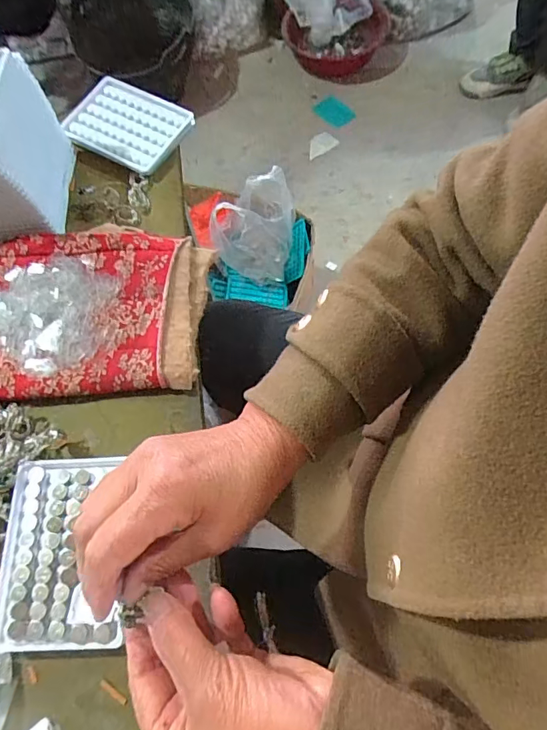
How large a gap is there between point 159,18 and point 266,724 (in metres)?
1.848

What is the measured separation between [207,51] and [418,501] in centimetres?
173.0

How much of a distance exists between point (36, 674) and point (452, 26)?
198.5 centimetres

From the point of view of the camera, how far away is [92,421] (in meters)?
0.391

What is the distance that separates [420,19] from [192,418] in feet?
5.606

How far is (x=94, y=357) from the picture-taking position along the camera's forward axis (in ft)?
1.303

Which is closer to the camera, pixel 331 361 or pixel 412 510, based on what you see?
pixel 412 510

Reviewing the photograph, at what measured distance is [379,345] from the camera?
0.282 meters

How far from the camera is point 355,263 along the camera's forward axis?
31.6cm

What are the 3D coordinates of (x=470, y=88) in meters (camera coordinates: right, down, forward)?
(0.619, -0.871, 1.437)

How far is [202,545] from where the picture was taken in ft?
0.799

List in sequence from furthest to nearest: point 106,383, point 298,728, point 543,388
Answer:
point 106,383 → point 298,728 → point 543,388

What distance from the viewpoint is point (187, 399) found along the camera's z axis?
394mm

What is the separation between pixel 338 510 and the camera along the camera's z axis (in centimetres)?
40.6

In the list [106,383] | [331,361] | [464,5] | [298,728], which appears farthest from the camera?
[464,5]

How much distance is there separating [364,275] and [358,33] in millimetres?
1604

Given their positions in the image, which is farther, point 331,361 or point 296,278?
point 296,278

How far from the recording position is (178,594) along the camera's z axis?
0.854 feet

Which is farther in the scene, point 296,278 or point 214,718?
point 296,278

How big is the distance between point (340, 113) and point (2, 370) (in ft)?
4.969

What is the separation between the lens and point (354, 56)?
153.3 centimetres

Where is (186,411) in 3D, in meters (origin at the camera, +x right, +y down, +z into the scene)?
(-0.075, 0.040, 0.391)

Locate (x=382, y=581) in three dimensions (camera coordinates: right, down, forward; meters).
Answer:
(0.060, 0.119, 0.251)
